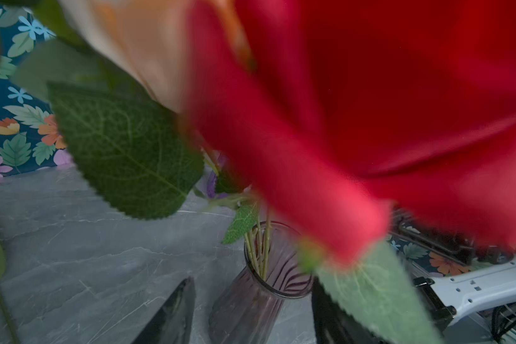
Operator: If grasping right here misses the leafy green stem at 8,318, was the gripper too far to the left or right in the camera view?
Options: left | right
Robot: right
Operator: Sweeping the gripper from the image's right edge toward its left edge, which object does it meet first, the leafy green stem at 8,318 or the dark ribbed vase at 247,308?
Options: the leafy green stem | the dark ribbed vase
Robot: the dark ribbed vase
